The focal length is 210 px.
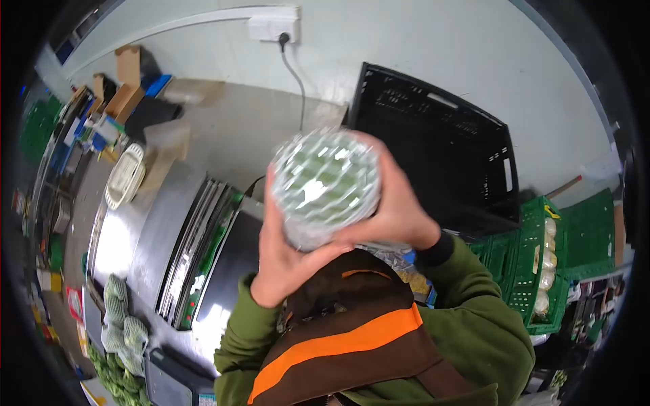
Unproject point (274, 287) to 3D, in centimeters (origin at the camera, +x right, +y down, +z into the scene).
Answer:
(-6.0, 11.1, 23.3)

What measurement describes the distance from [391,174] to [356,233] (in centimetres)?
7.9

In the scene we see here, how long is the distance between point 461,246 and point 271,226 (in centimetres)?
29.2

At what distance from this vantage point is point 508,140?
511mm

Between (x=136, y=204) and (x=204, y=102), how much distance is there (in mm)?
578

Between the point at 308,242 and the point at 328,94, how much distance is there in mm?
765

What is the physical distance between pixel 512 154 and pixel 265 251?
2.648 ft

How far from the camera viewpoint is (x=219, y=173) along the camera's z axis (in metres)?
0.826

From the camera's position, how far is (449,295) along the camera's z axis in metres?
0.276

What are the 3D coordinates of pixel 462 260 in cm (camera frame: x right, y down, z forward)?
(22.7, 10.5, 27.0)

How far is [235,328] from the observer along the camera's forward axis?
10.11 inches

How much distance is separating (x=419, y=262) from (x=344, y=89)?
0.725 metres

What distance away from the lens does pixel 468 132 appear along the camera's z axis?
0.639m

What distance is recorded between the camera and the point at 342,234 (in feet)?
0.651

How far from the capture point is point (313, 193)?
0.179 m

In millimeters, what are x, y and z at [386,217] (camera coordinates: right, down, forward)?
(68, 23, 218)

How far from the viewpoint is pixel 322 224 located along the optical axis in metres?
0.189

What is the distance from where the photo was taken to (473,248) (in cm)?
103.3
